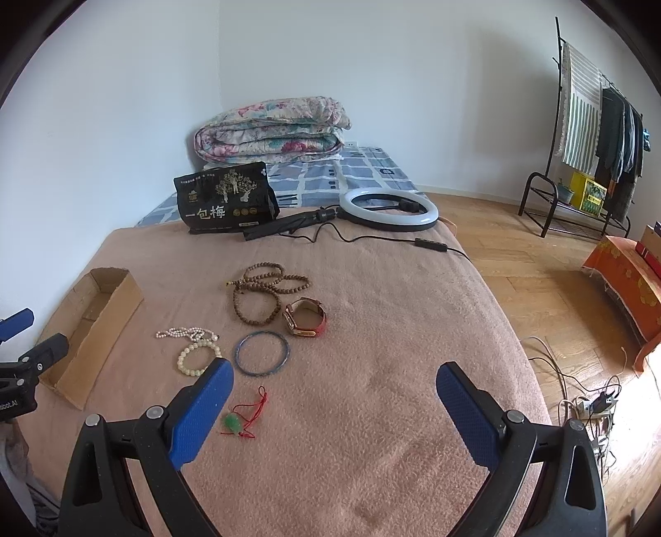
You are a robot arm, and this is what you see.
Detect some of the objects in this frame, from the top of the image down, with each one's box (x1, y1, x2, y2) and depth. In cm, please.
1. folded floral quilt: [195, 97, 351, 165], 99.8 cm
2. black snack bag: [174, 162, 280, 234], 50.5 cm
3. white ring light: [340, 188, 439, 230], 54.2 cm
4. brown wooden bead necklace: [226, 262, 311, 326], 39.2 cm
5. red watch: [283, 297, 327, 337], 35.3 cm
6. pearl necklace: [156, 327, 223, 377], 32.5 cm

